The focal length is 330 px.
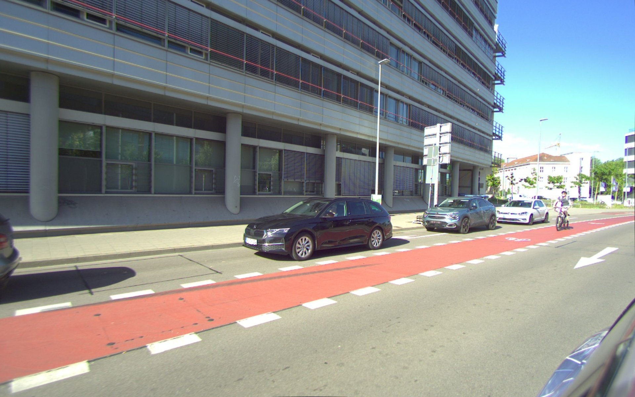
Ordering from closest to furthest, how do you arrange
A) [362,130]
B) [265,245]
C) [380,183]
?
[265,245], [362,130], [380,183]

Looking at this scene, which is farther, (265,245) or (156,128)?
(156,128)

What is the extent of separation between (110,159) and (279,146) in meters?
7.04

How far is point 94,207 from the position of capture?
10.1 meters

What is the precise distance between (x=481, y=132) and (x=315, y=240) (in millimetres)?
31265

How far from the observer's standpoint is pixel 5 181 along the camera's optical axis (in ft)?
29.3

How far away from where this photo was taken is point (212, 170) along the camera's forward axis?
13.6m

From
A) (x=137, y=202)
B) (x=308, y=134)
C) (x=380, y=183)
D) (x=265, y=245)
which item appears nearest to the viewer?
(x=265, y=245)

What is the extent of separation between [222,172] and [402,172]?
14591mm

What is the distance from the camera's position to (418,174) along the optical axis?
87.5 ft

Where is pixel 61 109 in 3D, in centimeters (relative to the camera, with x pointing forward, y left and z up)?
(964, 739, 241)

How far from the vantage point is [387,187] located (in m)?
21.8

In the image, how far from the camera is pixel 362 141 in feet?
67.6

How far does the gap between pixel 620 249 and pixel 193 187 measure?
46.3 ft

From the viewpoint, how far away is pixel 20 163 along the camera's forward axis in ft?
30.0

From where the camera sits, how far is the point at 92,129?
34.8 ft

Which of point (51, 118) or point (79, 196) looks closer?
point (51, 118)

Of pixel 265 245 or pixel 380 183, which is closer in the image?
pixel 265 245

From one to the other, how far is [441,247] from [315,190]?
898 centimetres

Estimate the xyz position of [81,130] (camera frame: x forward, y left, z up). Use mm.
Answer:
(10403, 7345, 1947)

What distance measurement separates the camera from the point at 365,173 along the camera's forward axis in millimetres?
20697

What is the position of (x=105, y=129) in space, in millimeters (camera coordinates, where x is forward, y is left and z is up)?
(10568, 6680, 2014)

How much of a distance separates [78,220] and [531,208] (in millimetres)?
20710
